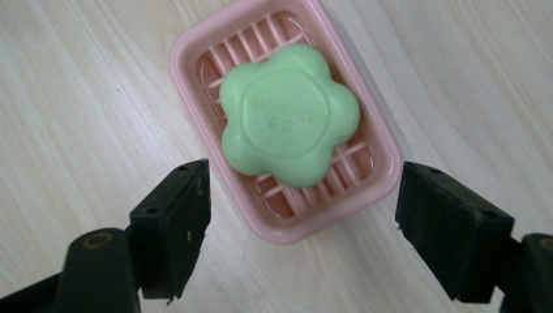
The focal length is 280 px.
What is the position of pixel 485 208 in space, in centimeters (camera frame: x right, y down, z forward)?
(4.8, 1.2, 6.4)

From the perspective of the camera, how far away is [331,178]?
6.08 inches

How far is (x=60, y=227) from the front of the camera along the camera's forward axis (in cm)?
18.5

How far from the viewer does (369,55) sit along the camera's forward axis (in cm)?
16.9

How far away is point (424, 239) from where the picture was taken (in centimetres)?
8.2

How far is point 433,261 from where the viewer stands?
7.9 cm

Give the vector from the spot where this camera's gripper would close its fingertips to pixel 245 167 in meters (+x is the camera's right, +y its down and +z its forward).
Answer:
(-0.022, -0.001, 0.015)

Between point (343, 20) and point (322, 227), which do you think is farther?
point (343, 20)

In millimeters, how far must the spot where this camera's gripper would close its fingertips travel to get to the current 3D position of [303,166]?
10

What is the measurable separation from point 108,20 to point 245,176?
13.9 centimetres

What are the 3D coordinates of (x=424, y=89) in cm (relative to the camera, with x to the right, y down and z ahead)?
(8.8, -3.9, 16.6)

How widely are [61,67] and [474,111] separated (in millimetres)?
259

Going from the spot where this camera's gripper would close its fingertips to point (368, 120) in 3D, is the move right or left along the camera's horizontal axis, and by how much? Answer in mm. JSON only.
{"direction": "right", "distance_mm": 37}

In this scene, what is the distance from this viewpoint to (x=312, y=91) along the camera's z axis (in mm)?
120

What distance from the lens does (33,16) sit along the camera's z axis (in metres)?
0.185

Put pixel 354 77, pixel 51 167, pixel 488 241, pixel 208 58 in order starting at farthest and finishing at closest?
pixel 51 167 → pixel 208 58 → pixel 354 77 → pixel 488 241

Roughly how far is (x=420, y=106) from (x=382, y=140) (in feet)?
0.159

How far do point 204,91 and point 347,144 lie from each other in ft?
0.271

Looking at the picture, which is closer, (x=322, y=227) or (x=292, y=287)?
(x=322, y=227)

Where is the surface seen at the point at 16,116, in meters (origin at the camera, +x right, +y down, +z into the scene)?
(-0.172, -0.026, 0.187)

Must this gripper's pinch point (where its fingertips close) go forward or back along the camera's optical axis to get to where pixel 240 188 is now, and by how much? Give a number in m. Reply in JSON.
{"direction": "forward", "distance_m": 0.031}

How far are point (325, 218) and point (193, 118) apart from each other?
8.4 centimetres

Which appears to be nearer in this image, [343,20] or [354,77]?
[354,77]

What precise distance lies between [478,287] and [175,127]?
0.165 metres

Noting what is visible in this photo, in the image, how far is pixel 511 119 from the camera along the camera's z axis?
0.533 feet

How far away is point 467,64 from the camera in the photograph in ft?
0.538

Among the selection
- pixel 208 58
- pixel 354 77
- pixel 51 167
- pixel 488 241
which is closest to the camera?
pixel 488 241
